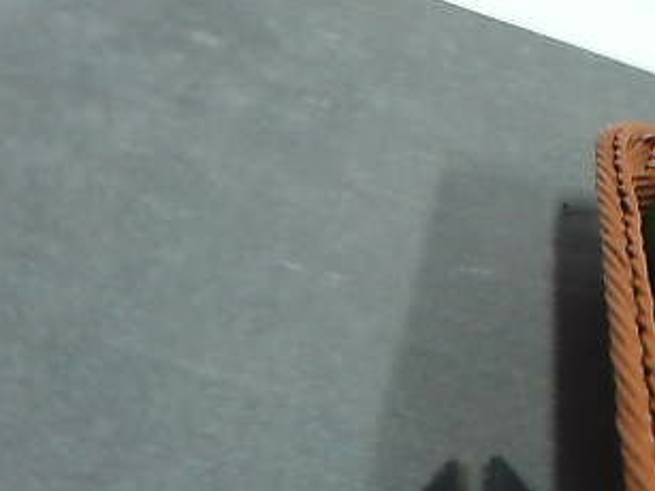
the surface at (498, 276) camera distance: 40.8cm
the surface at (498, 276)–the surface at (129, 447) distance: 18.2cm
depth reading for the surface at (129, 447): 28.5cm
the surface at (244, 410) z distance from camera: 30.6cm
the surface at (244, 410) to the surface at (254, 171) straight line: 15.0cm
the surface at (195, 214) depth estimate: 39.1cm
the surface at (195, 214) ↔ the surface at (272, 353) distance: 8.3cm
the surface at (254, 171) distance from viewpoint: 43.1cm
